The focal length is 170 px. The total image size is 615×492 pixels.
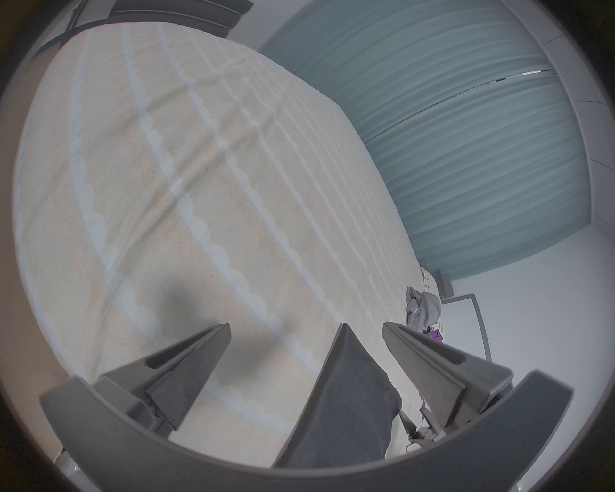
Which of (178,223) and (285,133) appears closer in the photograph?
(178,223)

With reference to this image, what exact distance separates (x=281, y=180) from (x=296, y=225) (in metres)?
0.070

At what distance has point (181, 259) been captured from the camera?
0.359ft

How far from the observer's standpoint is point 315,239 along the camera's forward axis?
0.245 m

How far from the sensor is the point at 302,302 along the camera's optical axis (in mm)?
189

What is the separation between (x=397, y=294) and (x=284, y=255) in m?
0.462

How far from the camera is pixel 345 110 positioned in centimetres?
121.1

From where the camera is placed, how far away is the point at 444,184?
114.0 cm

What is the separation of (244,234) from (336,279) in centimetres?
15.6

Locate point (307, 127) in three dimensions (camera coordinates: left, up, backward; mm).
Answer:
(-3, 304, -366)

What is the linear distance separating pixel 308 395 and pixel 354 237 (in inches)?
11.70

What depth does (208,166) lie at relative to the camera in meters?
0.146

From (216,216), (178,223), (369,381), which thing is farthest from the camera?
(369,381)

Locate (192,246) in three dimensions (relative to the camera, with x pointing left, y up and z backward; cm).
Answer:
(9.3, 0.0, -11.9)

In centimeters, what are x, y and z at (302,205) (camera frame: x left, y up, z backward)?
(0.7, 6.2, -24.7)

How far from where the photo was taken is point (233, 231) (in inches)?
5.98

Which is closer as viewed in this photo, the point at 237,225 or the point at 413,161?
the point at 237,225

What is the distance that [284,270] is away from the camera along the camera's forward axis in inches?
7.26

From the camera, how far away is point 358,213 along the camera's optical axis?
42.4 cm

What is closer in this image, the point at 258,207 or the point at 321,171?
the point at 258,207

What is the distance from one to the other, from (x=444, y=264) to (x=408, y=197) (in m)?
0.848

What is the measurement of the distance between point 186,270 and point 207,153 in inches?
4.88

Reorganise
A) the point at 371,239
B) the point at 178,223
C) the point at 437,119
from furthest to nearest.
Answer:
the point at 437,119 → the point at 371,239 → the point at 178,223
